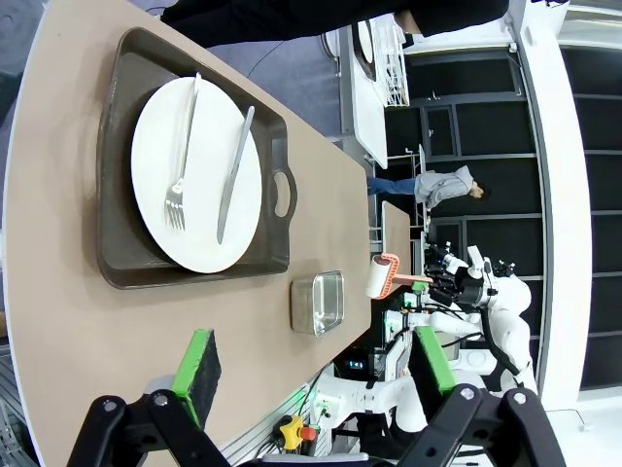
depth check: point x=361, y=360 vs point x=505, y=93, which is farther Point x=505, y=93
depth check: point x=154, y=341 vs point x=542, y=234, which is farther Point x=542, y=234
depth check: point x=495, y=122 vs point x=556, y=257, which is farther Point x=495, y=122
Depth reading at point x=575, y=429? ~2.66 meters
